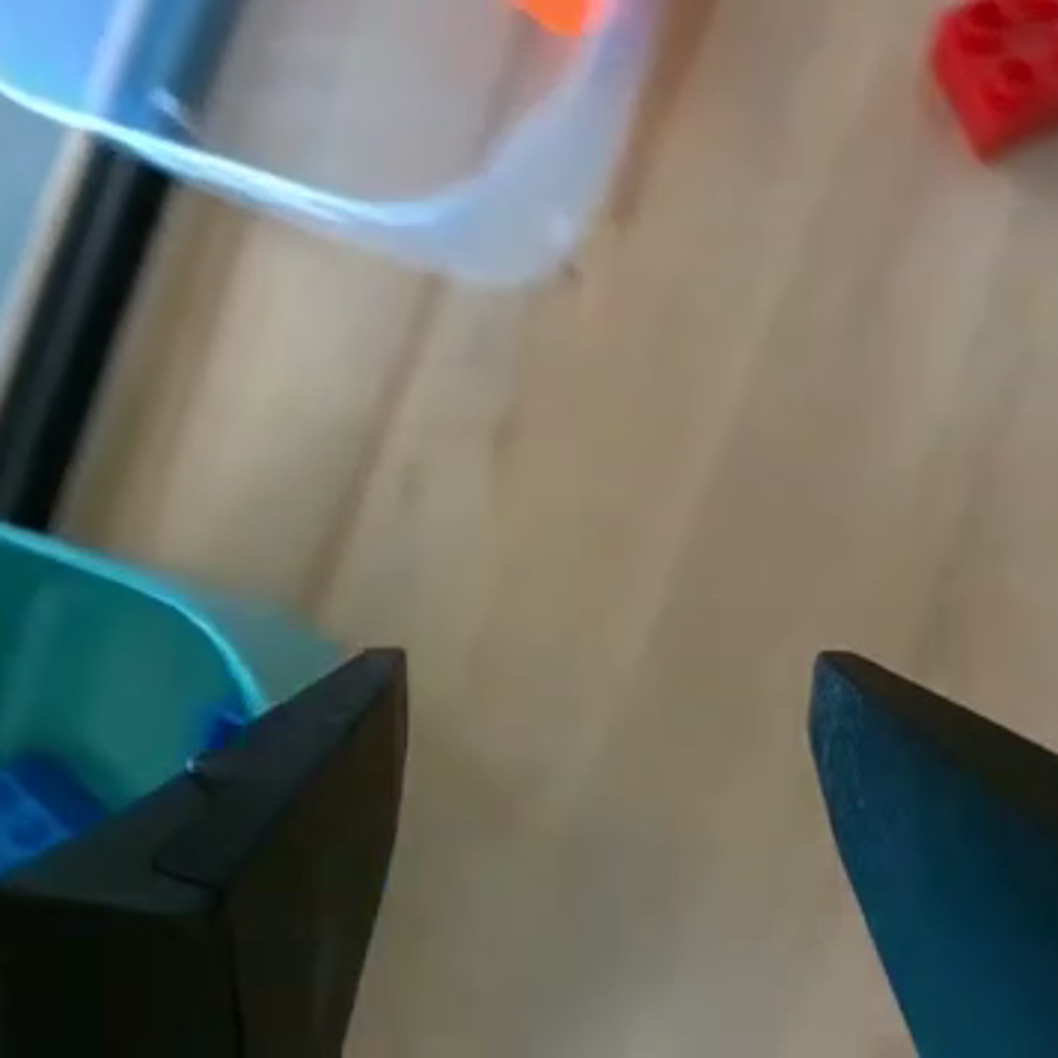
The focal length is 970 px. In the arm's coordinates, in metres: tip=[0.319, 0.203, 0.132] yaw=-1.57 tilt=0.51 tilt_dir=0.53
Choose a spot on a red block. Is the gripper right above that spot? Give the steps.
Red block: at (1044, 49)
Where the gripper would land: (731, 651)
Gap right in the picture ≈ 0.076 m
Gap up in the picture ≈ 0.139 m
Picture right, in the arm's axes = (cos(yaw), sin(yaw)) = (cos(-1.57), sin(-1.57)) = (0.001, -1.000)
Picture up, in the arm's axes = (-sin(yaw), cos(yaw)) = (1.000, 0.001)
Move = gap right × picture right + gap up × picture up = 0.076 × (0.001, -1.000) + 0.139 × (1.000, 0.001) = (0.139, -0.076) m
Target = tip + move = (0.319, 0.203) + (0.139, -0.076) = (0.458, 0.127) m
Distance to move = √(0.139² + (-0.076)²) = 0.158 m
Lined up (within 0.02 m)? 0.158 ≥ 0.02, so no
